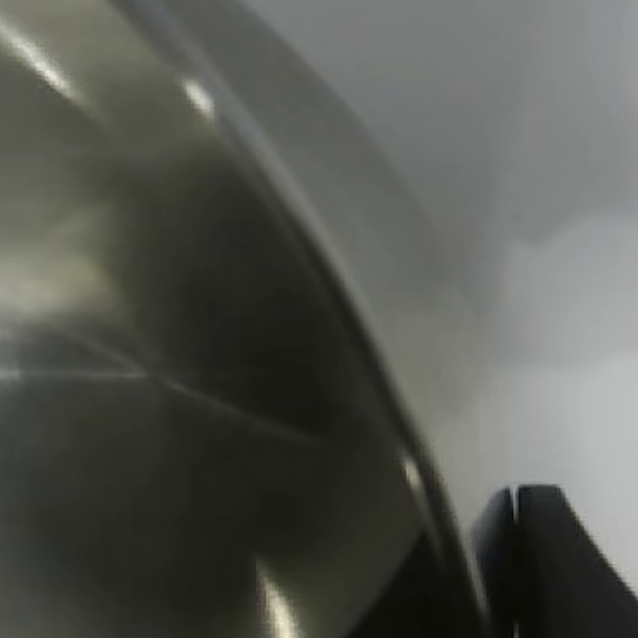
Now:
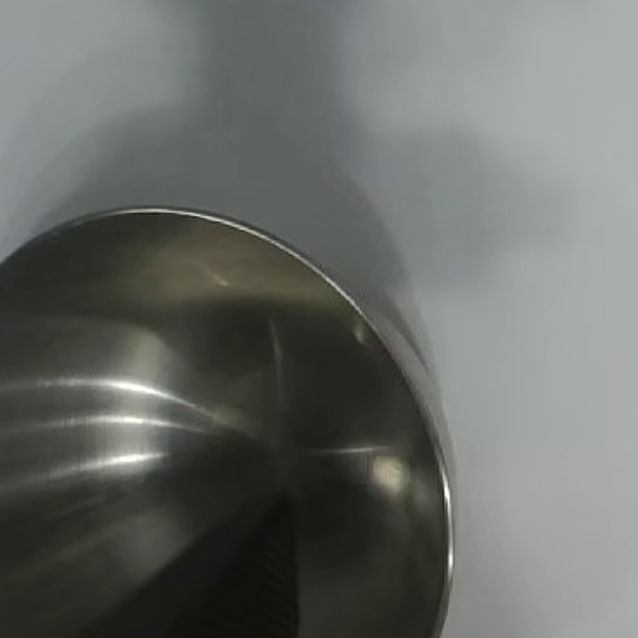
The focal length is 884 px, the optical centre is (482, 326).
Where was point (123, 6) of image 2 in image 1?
out of view
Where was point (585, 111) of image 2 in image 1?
out of view
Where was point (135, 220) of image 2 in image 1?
out of view
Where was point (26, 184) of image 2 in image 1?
out of view
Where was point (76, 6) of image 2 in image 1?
out of view
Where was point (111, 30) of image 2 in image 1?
out of view
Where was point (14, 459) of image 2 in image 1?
out of view
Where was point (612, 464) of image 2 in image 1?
out of view
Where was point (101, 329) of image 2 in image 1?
out of view
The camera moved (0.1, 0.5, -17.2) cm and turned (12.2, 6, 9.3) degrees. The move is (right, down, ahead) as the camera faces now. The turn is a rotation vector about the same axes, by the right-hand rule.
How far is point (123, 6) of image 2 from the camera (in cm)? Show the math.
In image 1: out of view, so can't triangulate
Depth ≈ 40.0 cm
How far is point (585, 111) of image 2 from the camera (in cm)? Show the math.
In image 1: out of view, so can't triangulate
Depth ≈ 35.8 cm
